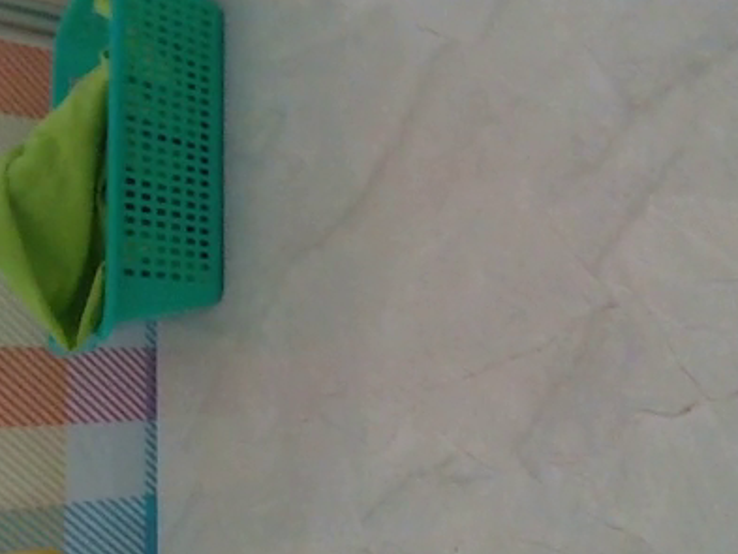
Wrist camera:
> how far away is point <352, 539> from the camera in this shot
46.1 centimeters
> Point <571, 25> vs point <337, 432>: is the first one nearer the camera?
Yes
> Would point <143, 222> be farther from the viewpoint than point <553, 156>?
Yes
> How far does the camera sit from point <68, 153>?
59.2 centimeters
